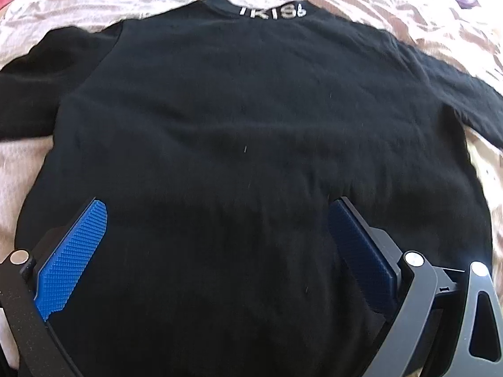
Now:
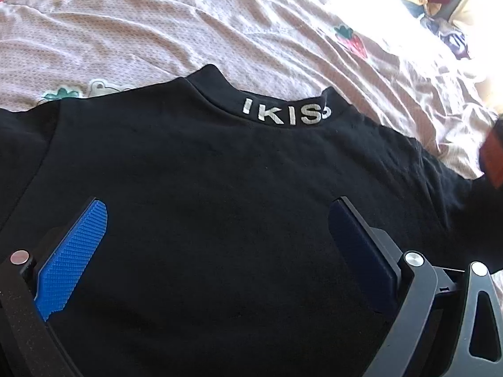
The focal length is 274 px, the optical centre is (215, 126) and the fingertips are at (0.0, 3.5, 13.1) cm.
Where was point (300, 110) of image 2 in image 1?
[280, 10]
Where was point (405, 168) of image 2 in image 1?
[376, 44]
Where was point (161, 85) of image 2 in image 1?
[186, 5]
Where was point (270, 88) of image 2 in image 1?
[261, 6]
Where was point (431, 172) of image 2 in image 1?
[405, 51]
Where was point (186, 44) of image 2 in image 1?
out of view
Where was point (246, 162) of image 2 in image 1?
[244, 35]
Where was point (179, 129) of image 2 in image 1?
[200, 23]
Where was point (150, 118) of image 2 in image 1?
[181, 20]
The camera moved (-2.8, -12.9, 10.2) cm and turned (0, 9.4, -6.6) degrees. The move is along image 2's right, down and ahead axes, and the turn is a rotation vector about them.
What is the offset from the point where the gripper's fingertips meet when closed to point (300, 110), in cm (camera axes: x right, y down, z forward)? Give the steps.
Same point in image 1: (280, 10)
Lens distortion: too large to triangulate
Depth: about 23.5 cm
Right of the camera: about 7.6 cm
Down from the camera: about -1.4 cm
Offset = (right, down, depth) - fingertips = (7.6, -1.4, 23.5) - (0.0, 3.5, 13.1) = (7.6, -4.9, 10.4) cm
Between the fingers? no
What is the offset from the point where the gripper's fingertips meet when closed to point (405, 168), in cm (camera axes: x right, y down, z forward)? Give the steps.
Same point in image 1: (376, 44)
Lens distortion: too large to triangulate
Depth: about 23.0 cm
Right of the camera: about 19.6 cm
Down from the camera: about 4.3 cm
Offset = (right, down, depth) - fingertips = (19.6, 4.3, 23.0) - (0.0, 3.5, 13.1) = (19.6, 0.8, 9.9) cm
Between the fingers? no
